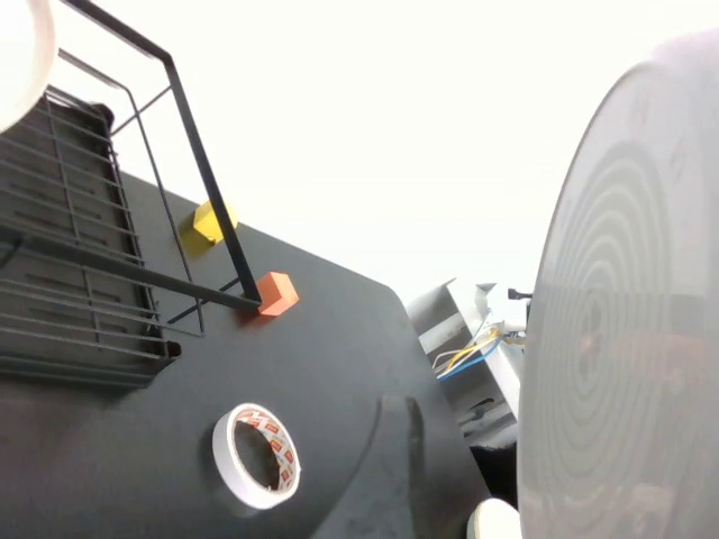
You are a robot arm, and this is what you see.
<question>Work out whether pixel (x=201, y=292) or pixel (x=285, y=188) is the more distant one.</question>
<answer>pixel (x=285, y=188)</answer>
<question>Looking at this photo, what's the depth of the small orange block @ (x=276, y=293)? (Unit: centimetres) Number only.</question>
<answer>78.4</answer>
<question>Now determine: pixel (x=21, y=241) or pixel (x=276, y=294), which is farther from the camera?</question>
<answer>pixel (x=276, y=294)</answer>
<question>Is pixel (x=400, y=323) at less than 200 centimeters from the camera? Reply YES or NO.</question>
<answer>YES</answer>
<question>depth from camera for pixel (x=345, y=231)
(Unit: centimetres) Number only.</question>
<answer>99.9</answer>
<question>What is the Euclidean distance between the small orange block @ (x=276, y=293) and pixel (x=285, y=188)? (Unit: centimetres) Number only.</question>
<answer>16.9</answer>
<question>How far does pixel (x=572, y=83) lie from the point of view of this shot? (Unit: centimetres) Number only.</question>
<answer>89.8</answer>
